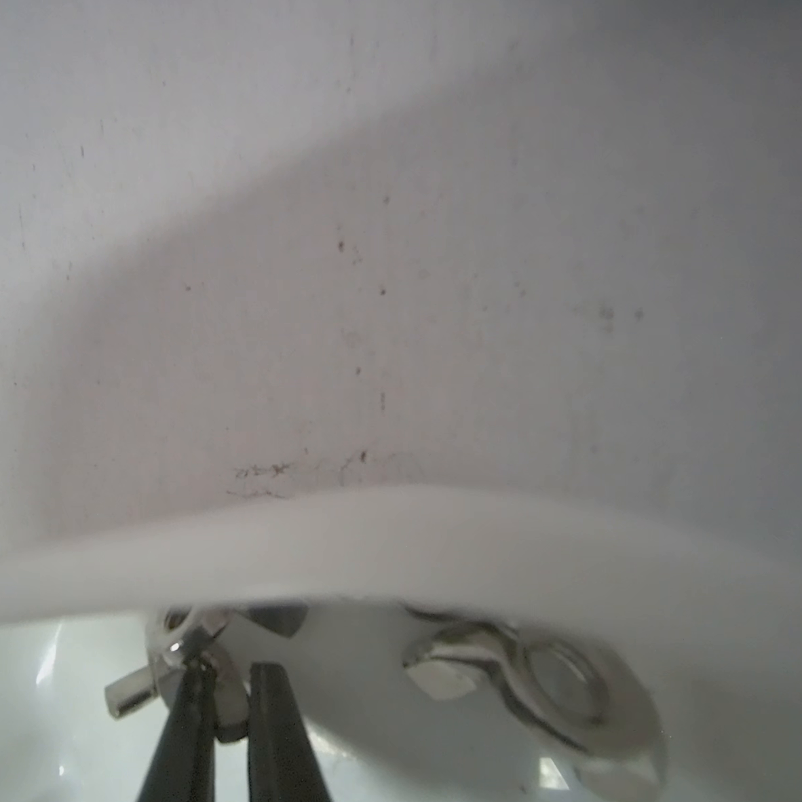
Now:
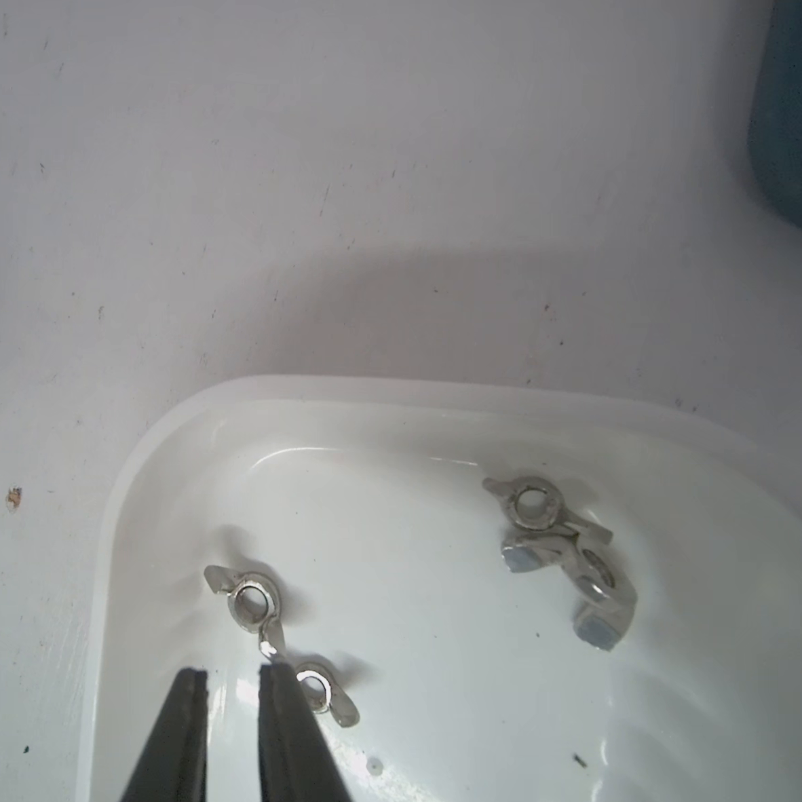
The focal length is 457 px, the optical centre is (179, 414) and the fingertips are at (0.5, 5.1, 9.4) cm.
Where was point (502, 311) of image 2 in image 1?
[290, 273]
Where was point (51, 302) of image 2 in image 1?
out of view
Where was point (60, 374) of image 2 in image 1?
out of view
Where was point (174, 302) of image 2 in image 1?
out of view
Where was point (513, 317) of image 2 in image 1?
[310, 276]
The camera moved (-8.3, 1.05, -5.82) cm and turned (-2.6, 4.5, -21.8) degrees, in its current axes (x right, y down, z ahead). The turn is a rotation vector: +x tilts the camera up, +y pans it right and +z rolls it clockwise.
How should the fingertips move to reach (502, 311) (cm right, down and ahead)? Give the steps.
Same point in image 1: (290, 273)
Lens distortion: small
Without the rotation = (290, 273) rotated by (2.6, -4.5, 21.8) degrees = (302, 298)
Parallax in x = 302 - 502 = -200 px
Pixels from centre = 302 - 179 = 123 px
Depth = (focal length × move right - pixels from centre × move ahead) / parallax = (457 × (-8.3) - 123 × (-5.82)) / (-200) = (-3793.1 - (-715.86)) / (-200) = -3077.24 / (-200) = 15.4 cm
Right of the camera ≈ 10.9 cm
Down from the camera ≈ -3.2 cm
From the fingertips = (right, down, depth) - fingertips = (10.9, -3.2, 15.4) - (0.5, 5.1, 9.4) = (10.4, -8.3, 6.0) cm
Between the fingers? no
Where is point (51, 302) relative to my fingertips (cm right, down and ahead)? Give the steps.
Same point in image 1: out of view, so can't triangulate
Depth by eye ≈ 21.2 cm
Right of the camera ≈ -6.0 cm
Down from the camera ≈ -4.9 cm
From the fingertips = (right, down, depth) - fingertips = (-6.0, -4.9, 21.2) - (0.5, 5.1, 9.4) = (-6.5, -10.0, 11.8) cm
Between the fingers? no
